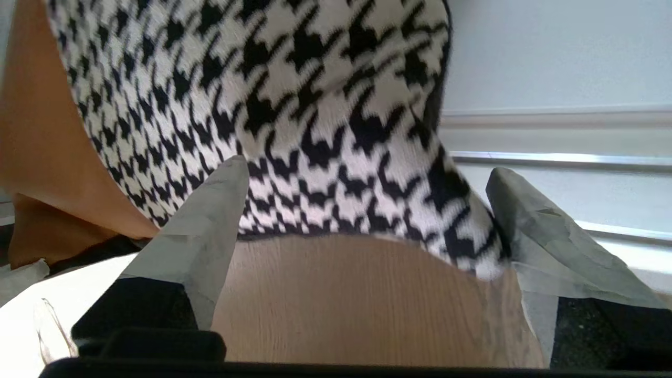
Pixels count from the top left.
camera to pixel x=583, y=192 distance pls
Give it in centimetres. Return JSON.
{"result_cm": 19.3}
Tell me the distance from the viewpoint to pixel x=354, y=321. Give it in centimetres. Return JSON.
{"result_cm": 39.7}
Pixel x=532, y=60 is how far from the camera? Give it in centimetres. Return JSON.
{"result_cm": 18.7}
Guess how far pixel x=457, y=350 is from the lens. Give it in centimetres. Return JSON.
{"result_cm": 33.2}
